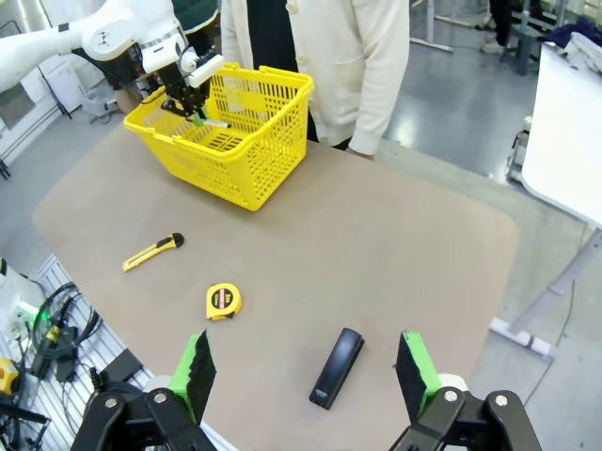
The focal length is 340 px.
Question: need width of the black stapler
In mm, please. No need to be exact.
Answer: 35

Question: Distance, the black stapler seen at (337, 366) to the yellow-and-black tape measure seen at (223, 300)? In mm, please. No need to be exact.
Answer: 222

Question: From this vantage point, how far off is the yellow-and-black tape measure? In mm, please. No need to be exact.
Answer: 548

